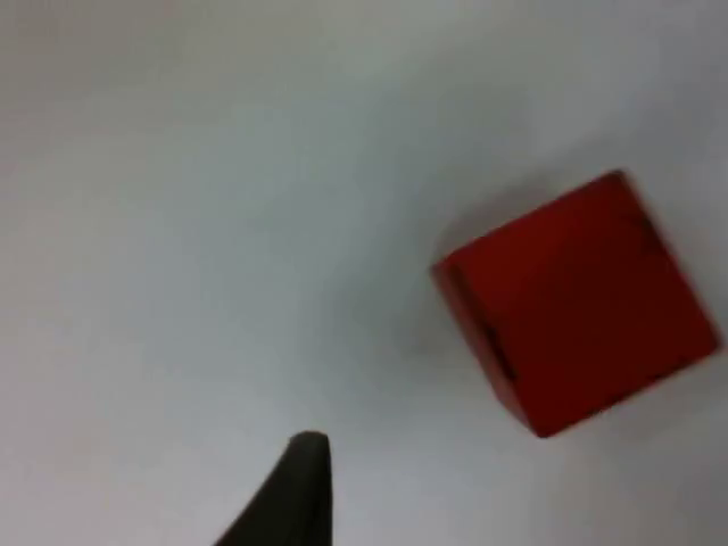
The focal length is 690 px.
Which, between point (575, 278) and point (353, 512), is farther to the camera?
point (353, 512)

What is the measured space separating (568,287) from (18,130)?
169 mm

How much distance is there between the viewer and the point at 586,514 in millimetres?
195

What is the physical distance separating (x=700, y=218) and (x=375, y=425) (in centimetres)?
11.1

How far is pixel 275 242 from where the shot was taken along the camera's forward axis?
206mm

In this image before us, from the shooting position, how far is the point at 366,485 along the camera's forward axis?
198mm

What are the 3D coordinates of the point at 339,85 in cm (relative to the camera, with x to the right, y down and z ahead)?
(-0.7, -6.3, 21.0)

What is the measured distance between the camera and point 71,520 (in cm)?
20.0

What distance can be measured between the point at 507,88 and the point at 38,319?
0.508 ft

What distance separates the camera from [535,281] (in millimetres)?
155

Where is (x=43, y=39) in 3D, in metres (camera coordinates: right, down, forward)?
(-0.099, -0.079, 0.217)

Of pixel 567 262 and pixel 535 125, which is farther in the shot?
pixel 535 125

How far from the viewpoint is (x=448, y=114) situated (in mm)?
208

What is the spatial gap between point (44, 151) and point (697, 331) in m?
0.187

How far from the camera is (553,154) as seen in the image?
0.205 metres

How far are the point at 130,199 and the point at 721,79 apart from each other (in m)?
0.178

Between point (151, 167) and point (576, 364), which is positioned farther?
point (151, 167)

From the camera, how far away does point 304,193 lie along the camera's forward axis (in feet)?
0.679

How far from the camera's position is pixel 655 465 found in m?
0.195

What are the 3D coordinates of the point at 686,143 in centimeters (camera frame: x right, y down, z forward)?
(9.4, -4.3, 20.3)

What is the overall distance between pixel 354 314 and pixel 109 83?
10.3cm
